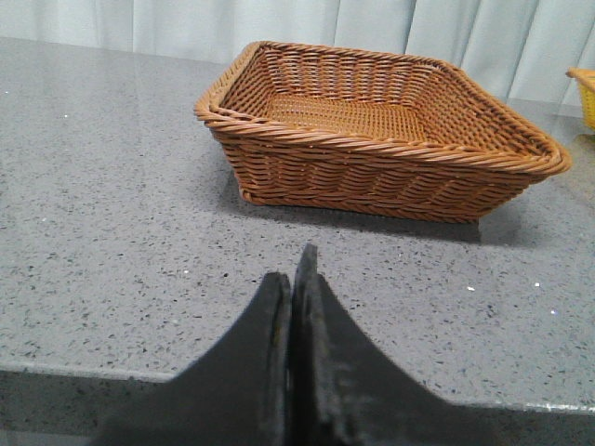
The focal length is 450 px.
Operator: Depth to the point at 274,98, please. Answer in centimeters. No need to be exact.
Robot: Around 54 cm
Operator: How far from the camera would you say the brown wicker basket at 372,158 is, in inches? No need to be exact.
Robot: Around 11 in
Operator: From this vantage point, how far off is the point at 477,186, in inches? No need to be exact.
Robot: Around 11 in
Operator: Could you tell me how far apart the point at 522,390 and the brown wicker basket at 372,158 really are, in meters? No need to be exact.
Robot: Around 0.14 m
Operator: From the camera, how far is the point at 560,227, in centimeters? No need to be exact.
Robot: Around 35 cm
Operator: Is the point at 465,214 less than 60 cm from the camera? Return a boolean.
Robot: True
